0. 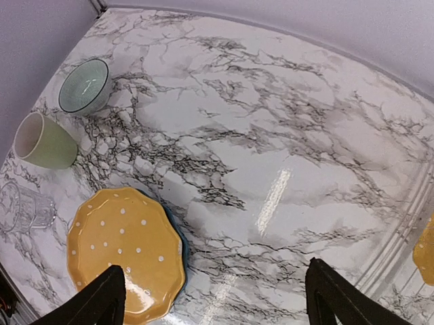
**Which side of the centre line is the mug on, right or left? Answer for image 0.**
Left.

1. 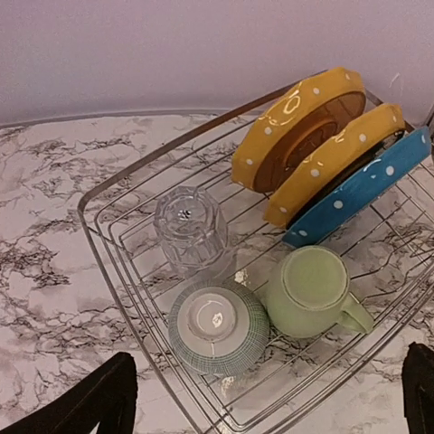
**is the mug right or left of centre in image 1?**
Right.

